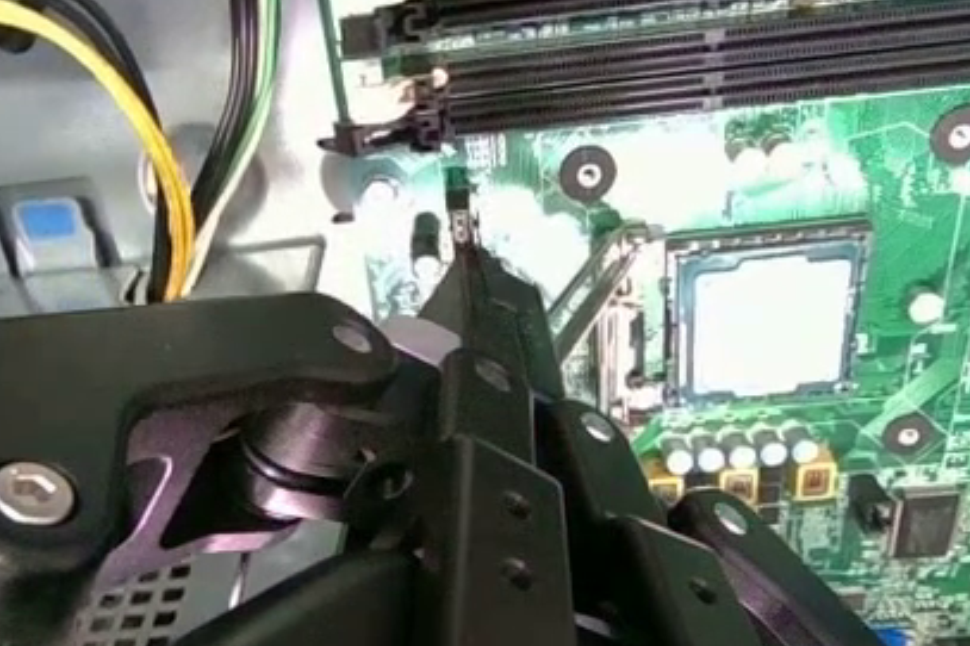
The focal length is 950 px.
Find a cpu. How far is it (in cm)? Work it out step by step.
Pixel: (766, 318)
Edge pixels: (673, 318), (854, 313)
Apparent span = √((854 - 673)² + (318 - 313)²) = 181 px
Actual span ≈ 4.0 cm
Depth = focal length × actual span / apparent span = 950 × 4.0 / 181 = 21.0 cm
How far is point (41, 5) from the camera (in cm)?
13.7
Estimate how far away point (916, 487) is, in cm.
23.7
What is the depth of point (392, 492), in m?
0.110
